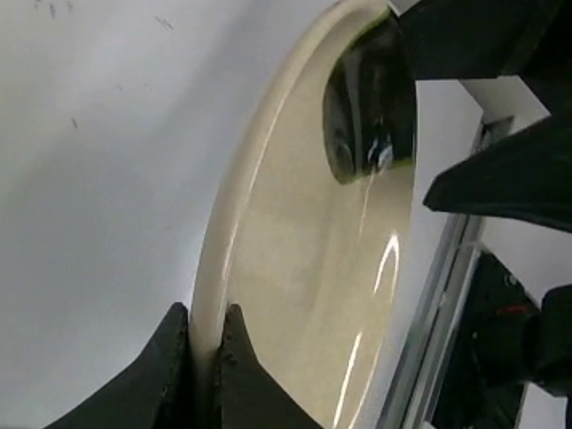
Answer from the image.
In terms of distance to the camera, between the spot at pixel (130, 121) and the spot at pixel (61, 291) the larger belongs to the spot at pixel (130, 121).
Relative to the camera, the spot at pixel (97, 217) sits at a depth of 413 millimetres.
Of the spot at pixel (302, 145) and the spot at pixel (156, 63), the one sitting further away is the spot at pixel (156, 63).
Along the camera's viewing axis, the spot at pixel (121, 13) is 460 millimetres out.
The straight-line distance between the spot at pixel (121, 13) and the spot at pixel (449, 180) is 347 millimetres.
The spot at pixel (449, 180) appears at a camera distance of 189 millimetres.
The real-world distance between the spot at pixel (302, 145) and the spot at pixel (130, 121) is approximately 292 millimetres.
